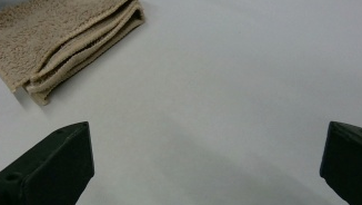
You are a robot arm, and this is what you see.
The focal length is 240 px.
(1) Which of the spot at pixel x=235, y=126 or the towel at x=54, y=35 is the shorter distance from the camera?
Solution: The spot at pixel x=235, y=126.
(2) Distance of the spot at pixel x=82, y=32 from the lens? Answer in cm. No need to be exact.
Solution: 20 centimetres.
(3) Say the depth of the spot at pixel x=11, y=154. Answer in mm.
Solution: 165 millimetres.
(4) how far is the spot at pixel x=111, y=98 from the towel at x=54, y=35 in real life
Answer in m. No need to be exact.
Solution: 0.08 metres.
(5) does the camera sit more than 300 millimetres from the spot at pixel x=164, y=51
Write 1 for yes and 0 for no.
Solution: 0
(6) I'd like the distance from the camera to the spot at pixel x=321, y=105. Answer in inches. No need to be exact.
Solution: 6 inches.
